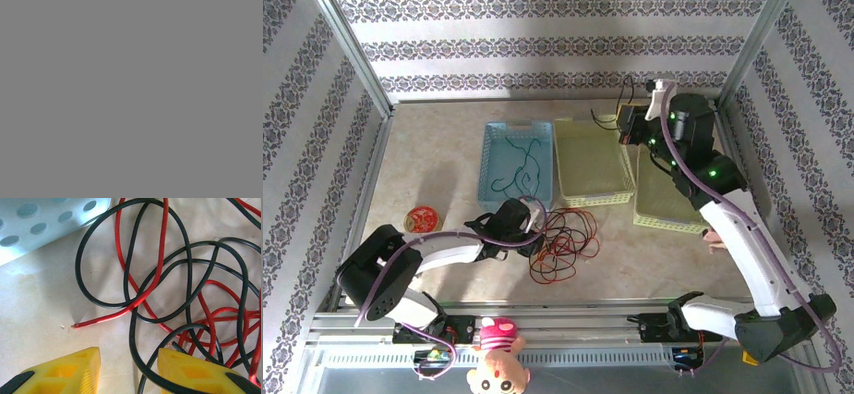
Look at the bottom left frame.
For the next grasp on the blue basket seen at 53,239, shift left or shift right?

Left

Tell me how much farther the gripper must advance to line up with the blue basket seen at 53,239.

About 3.3 cm

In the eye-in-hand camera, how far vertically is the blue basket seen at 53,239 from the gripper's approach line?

Up by 6.1 cm

